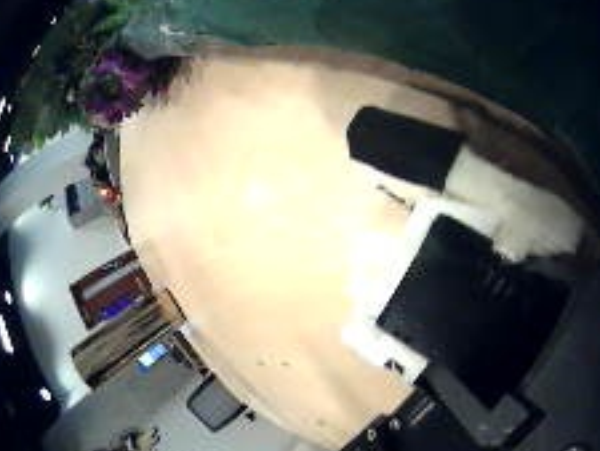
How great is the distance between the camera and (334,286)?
8.7 cm

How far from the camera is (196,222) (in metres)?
0.161

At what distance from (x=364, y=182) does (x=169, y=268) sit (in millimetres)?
342

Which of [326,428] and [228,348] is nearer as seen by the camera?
[326,428]

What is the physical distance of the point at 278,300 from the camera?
0.395ft

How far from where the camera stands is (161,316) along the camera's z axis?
0.364 metres

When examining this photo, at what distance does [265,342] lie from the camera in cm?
16.1

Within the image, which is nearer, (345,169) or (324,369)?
(345,169)

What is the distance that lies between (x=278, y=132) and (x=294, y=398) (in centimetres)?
26.0

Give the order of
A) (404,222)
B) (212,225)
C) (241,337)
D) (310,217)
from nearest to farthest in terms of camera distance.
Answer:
(404,222) < (310,217) < (212,225) < (241,337)

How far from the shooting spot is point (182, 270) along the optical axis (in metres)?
0.244

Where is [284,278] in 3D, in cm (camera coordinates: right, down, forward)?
(-0.9, 2.9, 10.9)

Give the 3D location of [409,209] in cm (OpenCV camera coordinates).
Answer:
(3.3, -0.6, 5.7)

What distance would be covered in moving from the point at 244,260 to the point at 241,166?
59 millimetres

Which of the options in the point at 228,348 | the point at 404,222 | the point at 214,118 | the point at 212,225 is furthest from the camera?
the point at 228,348

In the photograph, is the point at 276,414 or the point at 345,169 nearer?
the point at 345,169

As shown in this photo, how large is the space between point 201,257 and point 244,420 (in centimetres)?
256.3

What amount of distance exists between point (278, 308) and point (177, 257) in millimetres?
184

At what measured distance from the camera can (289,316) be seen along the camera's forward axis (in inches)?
4.69

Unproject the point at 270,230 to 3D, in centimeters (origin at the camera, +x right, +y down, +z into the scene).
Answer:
(-1.5, 0.3, 10.3)

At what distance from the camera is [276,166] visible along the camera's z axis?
0.087 meters

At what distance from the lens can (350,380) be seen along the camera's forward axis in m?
0.105

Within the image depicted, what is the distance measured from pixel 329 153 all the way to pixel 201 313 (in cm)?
29.3
